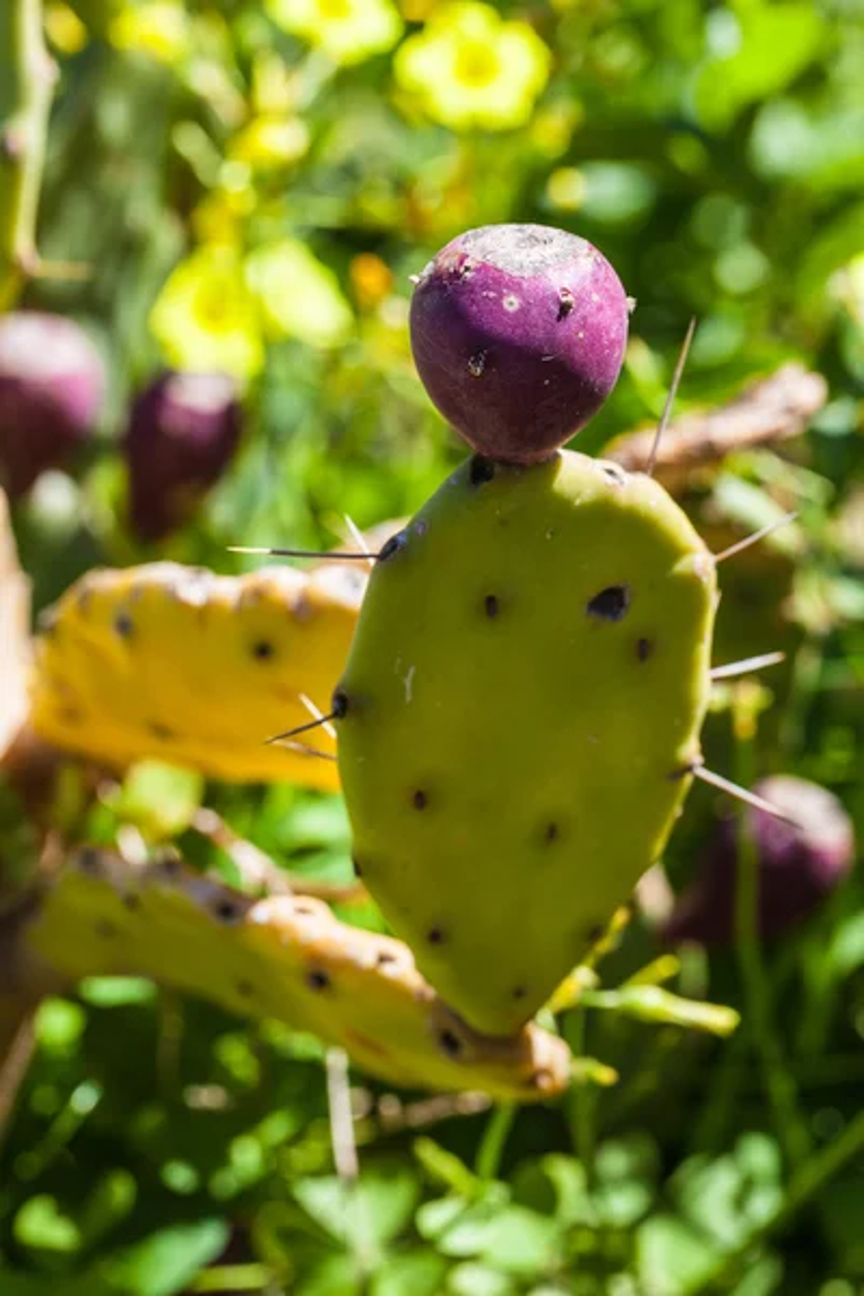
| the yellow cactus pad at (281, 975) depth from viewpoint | 27 inches. |
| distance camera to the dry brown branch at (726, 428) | 30 inches. |
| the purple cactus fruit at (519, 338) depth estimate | 21 inches. |
